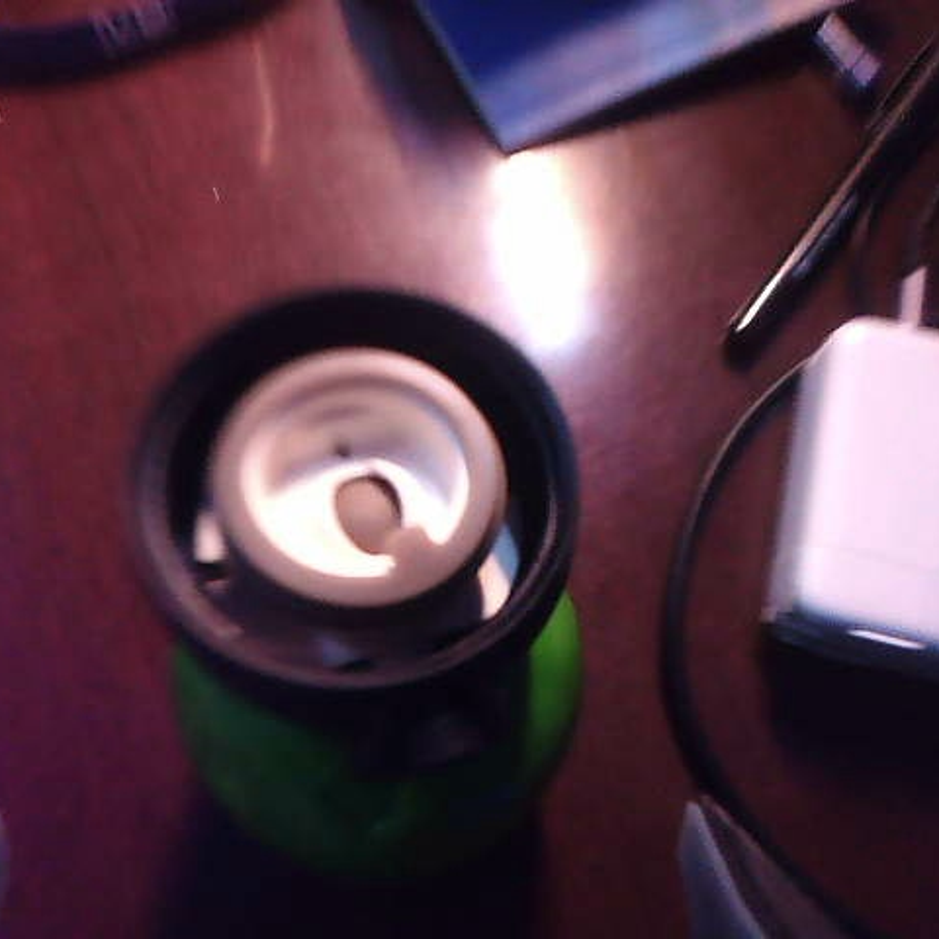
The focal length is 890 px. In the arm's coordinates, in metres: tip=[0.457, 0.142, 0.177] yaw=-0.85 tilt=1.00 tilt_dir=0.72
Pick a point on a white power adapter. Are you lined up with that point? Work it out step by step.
White power adapter: pixel (910, 529)
Where the gripper would land if lowered vertically: (371, 843)
Error right in the image ~ 0.117 m
Error up in the image ~ 0.070 m
Image right, in the arm's axes = (cos(yaw), sin(yaw)) = (cos(-0.85), sin(-0.85)) = (0.660, -0.751)
Image up, in the arm's axes = (-sin(yaw), cos(yaw)) = (0.751, 0.660)
Move = error right * image right + error up * image up = 0.117 * (0.660, -0.751) + 0.070 * (0.751, 0.660) = (0.130, -0.042) m
Goal = tip + move = (0.457, 0.142) + (0.130, -0.042) = (0.587, 0.100) m
Distance to move = sqrt(0.130**2 + (-0.042)**2) = 0.137 m
Lined up (within 0.02 m)? 0.137 >= 0.02, so no
